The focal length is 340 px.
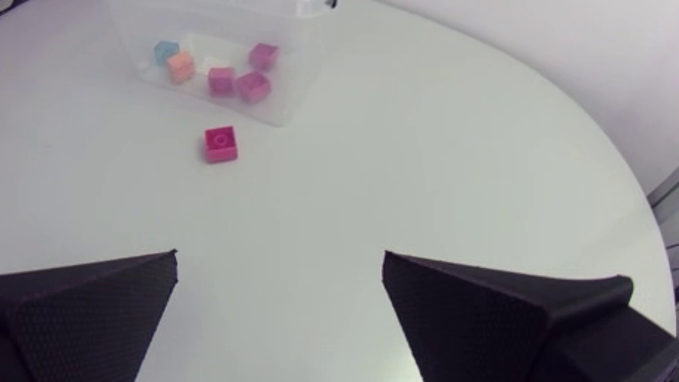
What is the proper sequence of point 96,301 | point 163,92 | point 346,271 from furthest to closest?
1. point 163,92
2. point 346,271
3. point 96,301

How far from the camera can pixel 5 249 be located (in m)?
0.230

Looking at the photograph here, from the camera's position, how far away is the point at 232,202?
32.4cm

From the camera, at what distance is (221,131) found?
1.130 feet

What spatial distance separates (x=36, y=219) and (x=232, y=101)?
276mm

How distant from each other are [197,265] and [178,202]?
0.073 meters

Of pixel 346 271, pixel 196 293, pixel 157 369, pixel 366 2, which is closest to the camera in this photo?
pixel 157 369

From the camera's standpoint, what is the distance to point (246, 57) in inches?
11.82

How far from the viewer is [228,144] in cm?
34.7

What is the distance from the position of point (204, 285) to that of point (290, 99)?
0.684ft

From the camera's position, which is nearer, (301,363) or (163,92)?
(301,363)

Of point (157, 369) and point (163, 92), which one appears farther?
point (163, 92)

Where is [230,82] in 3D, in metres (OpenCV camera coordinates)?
(-0.118, -0.120, 0.341)

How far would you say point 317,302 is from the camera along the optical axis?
0.289m

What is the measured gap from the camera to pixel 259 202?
1.082ft

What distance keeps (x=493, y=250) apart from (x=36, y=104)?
65.2cm

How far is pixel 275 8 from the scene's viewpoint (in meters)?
0.231

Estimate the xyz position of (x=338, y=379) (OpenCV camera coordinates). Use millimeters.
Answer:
(4, 160, 255)

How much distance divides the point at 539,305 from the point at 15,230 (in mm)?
442

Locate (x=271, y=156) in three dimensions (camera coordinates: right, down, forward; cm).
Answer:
(-7.4, -3.8, 36.2)

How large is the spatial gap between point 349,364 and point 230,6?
1.051 feet

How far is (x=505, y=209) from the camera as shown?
381mm

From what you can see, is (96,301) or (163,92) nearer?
(96,301)
